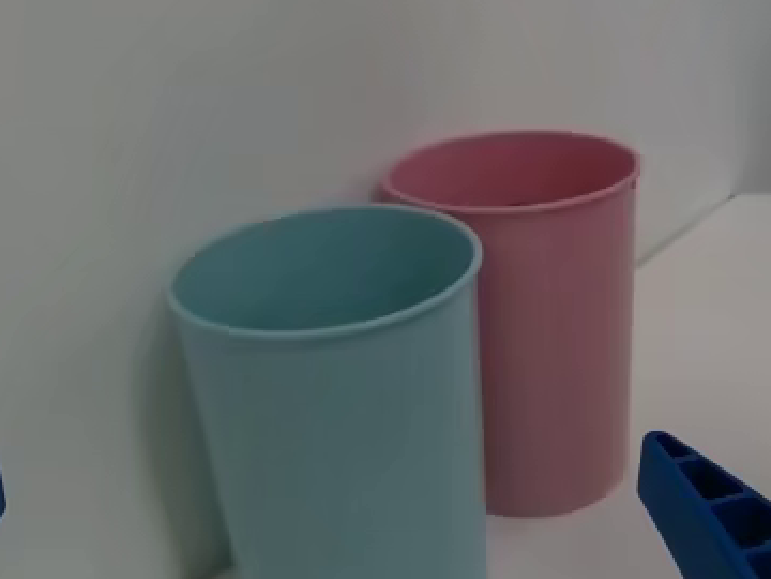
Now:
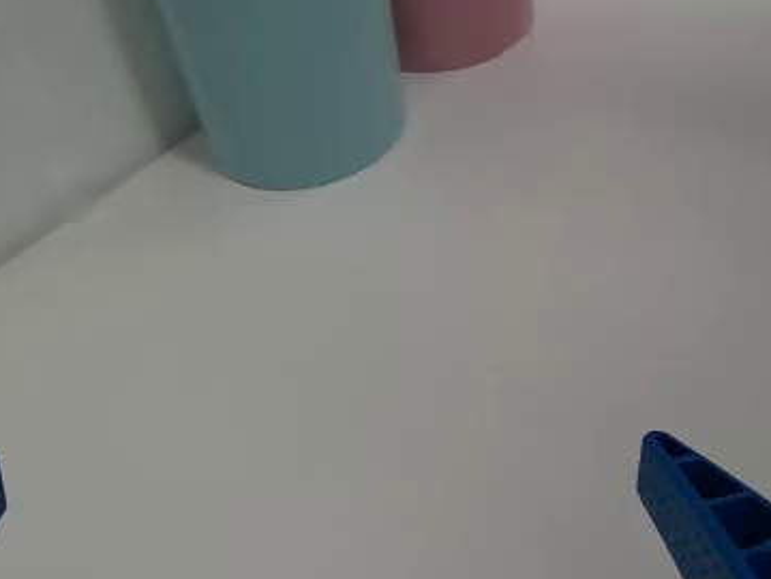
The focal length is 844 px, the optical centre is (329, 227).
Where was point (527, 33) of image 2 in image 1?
[623, 475]
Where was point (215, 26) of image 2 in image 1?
[278, 494]
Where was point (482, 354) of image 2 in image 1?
out of view
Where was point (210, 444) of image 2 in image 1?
out of view
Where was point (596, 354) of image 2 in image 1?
out of view
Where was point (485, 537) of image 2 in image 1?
out of view
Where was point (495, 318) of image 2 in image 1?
out of view
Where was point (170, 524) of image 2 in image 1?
out of view
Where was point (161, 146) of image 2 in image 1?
out of view
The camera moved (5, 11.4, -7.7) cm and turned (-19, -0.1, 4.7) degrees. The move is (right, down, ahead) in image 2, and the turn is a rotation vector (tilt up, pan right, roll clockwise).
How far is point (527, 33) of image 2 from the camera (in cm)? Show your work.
Match in image 1: (623, 475)
Lens distortion: small
Without the rotation = (623, 475) rotated by (19, 0.1, -4.7) degrees = (622, 165)
Parallax in y = 165 - 33 = 132 px
Pixels from centre = 165 - 227 = -62 px
Depth = (focal length * move down - pixels from centre * move ahead) / parallax = (844 * 11.4 - (-62) * (-7.7)) / 132 = (9621.6 - 477.4) / 132 = 9144.2 / 132 = 69.3 cm
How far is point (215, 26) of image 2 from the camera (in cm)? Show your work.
Match in image 1: (278, 494)
Lens distortion: small
Without the rotation = (278, 494) rotated by (19, 0.1, -4.7) degrees = (292, 209)
Parallax in y = 209 - 26 = 183 px
Pixels from centre = 209 - 227 = -18 px
Depth = (focal length * move down - pixels from centre * move ahead) / parallax = (844 * 11.4 - (-18) * (-7.7)) / 183 = (9621.6 - 138.6) / 183 = 9483 / 183 = 51.8 cm
